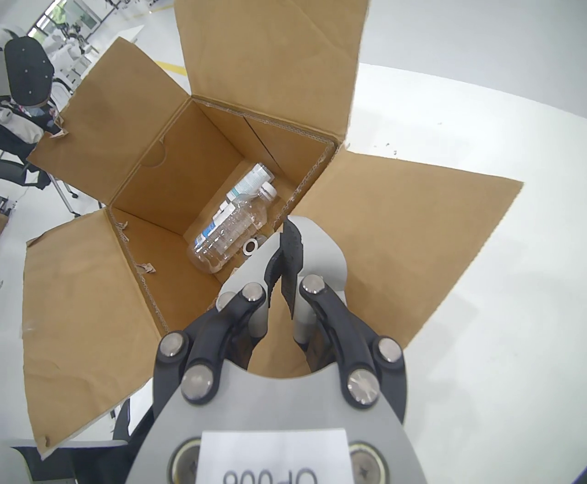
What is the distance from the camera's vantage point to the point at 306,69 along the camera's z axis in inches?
6.91

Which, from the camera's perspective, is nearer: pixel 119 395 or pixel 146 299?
pixel 119 395

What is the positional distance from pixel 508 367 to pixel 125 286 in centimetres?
40.5

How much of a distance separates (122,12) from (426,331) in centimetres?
663.6

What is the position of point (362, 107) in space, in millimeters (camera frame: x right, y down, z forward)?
(143, -228, 380)

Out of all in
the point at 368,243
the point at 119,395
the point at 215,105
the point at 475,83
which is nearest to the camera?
the point at 368,243

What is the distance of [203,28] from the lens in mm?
235

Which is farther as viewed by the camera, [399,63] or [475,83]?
[399,63]

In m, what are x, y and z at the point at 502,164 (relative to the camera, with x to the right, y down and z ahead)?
(0.277, -0.089, 0.251)

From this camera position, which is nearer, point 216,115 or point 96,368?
point 96,368

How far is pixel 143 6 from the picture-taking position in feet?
12.658

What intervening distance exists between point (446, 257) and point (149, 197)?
0.436 meters

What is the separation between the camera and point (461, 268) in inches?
4.38

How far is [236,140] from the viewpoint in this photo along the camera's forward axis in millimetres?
392

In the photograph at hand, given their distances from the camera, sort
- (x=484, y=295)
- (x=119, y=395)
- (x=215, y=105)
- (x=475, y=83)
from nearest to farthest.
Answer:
(x=119, y=395)
(x=484, y=295)
(x=215, y=105)
(x=475, y=83)

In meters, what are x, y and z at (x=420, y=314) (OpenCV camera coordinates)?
(0.077, 0.044, 0.118)

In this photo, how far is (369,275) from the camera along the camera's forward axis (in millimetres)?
139

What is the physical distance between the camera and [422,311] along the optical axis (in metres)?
0.117

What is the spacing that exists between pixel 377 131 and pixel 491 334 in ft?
1.032

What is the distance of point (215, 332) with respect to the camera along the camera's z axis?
0.069 m

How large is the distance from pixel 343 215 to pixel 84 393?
254 millimetres

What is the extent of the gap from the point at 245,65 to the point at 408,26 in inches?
63.82

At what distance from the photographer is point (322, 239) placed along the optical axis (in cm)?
10.2
